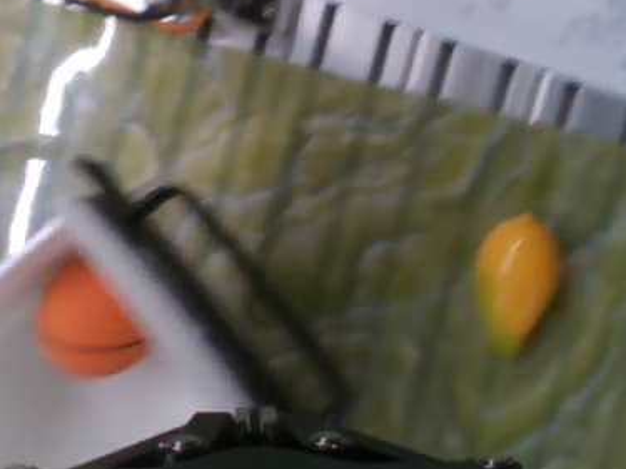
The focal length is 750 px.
Depth reading at pixel [561, 10]? Pixel [561, 10] is at a depth of 0.477 meters.
What distance separates pixel [561, 10] from pixel [281, 112]? distance from pixel [561, 10] to pixel [281, 112] is roughly 0.186 meters
Could you tell me how far apart pixel [610, 379] and pixel [231, 344] really are? The real-world distance between pixel [610, 379] and pixel [231, 344] is approximately 0.266 meters.
Measure the straight-line distance from pixel [476, 176] to pixel [29, 408]. Measured in 3D, the distance from pixel [476, 176] to pixel [29, 408] is 0.300 meters.
I'm trying to tell which is farther from the camera, pixel [610, 379] or pixel [29, 408]. Between pixel [29, 408] and pixel [610, 379], the one that lies farther from the camera is pixel [610, 379].
Along the optical axis, what's the offset from pixel [231, 344] to pixel [476, 176]? Relative to the camera, pixel [476, 176] is deeper than pixel [231, 344] by 0.151 meters.
Guess how far pixel [281, 112] is from the lens. The distance from the camera to pixel [281, 112] is 0.495 meters.
What depth would a depth sensor at the camera report for pixel [543, 99]? The distance between the lens and pixel [543, 99] is 0.480 meters.
